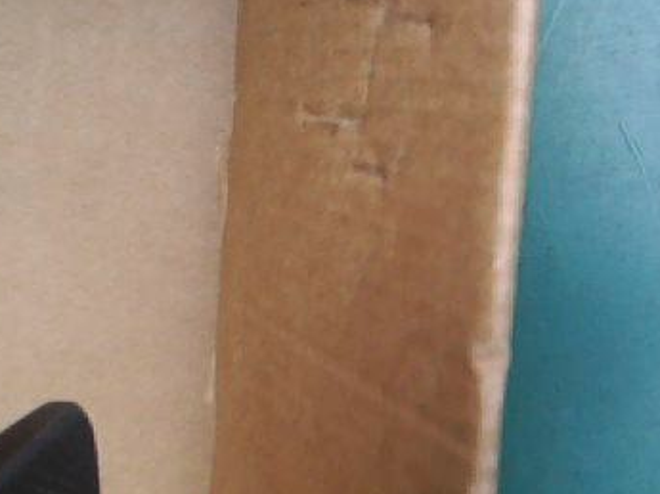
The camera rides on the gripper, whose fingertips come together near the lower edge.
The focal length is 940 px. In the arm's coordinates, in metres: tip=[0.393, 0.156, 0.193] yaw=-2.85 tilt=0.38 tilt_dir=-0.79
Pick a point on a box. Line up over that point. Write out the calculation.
Box: at (37, 217)
Where the gripper would land: (480, 349)
Gap right in the image ≈ -0.108 m
Gap up in the image ≈ 0.029 m
Image right, in the arm's axes = (cos(yaw), sin(yaw)) = (cos(-2.85), sin(-2.85)) = (-0.958, -0.287)
Image up, in the arm's axes = (-sin(yaw), cos(yaw)) = (0.287, -0.958)
Move = gap right * image right + gap up * image up = -0.108 * (-0.958, -0.287) + 0.029 * (0.287, -0.958) = (0.112, 0.003) m
New position = tip + move = (0.393, 0.156) + (0.112, 0.003) = (0.505, 0.159) m
Distance to move = sqrt(0.112^2 + 0.003^2) = 0.112 m
Lined up before the move (within 0.02 m)? 0.112 >= 0.02, so no
